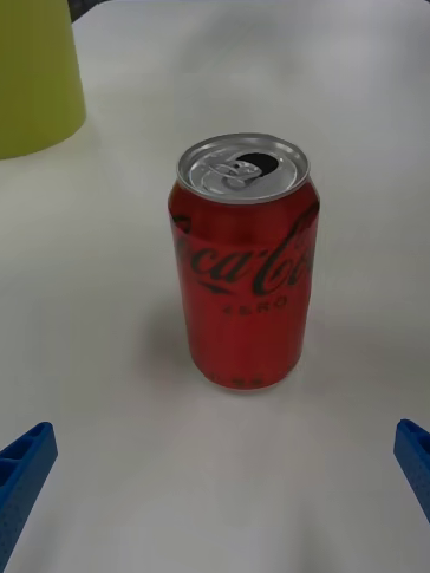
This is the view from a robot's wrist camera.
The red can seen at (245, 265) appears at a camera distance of 0.185 meters.
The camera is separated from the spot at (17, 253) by 0.356 meters.
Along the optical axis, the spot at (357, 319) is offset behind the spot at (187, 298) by 0.064 meters.
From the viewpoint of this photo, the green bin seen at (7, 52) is 0.411 meters away.
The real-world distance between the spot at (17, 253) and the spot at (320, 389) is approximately 0.247 meters.
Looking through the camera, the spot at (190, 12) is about 0.839 meters away.
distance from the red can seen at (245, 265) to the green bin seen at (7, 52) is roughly 0.354 meters
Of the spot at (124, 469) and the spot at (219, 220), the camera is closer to the spot at (219, 220).
